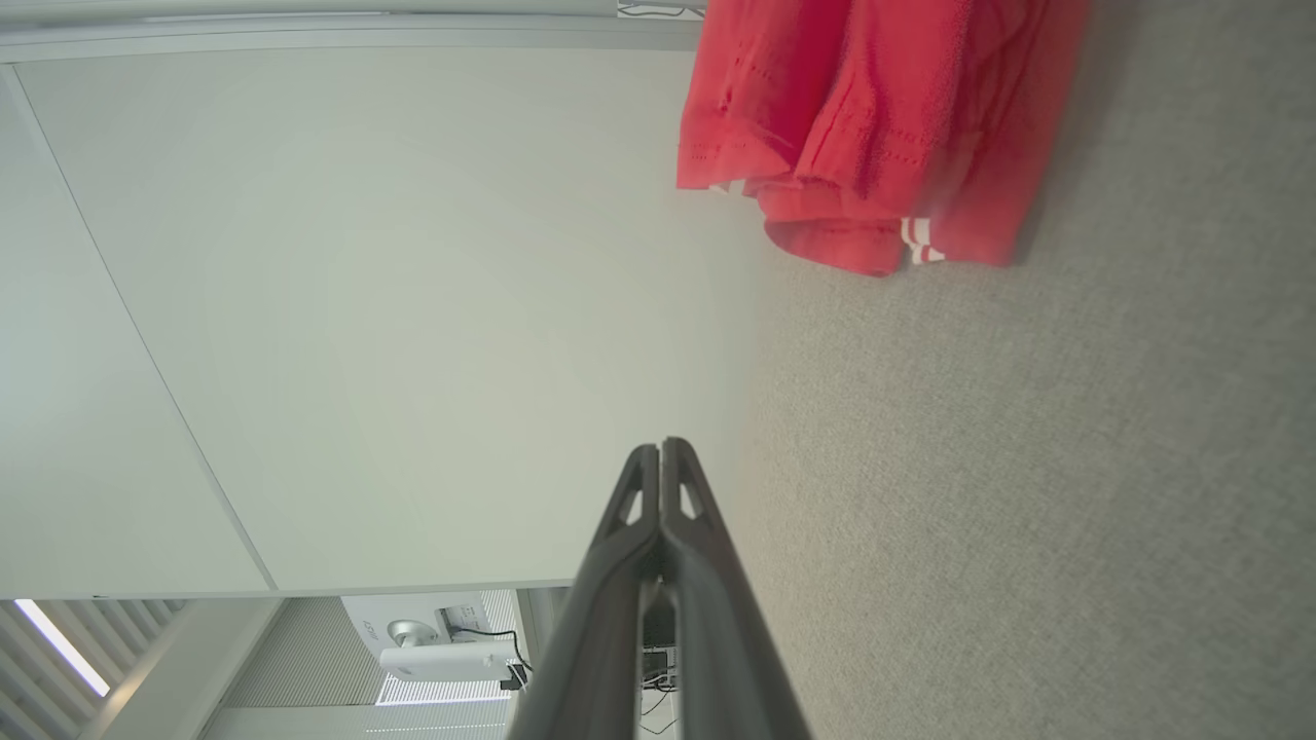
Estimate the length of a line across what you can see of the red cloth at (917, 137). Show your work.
Physical span ≈ 14.7 cm
Edge pixels: (681, 137), (1053, 137)
Apparent span = 1053 − 681 = 372 px
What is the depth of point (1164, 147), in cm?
11.3
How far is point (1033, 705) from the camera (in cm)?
15.6
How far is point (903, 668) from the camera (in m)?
0.221
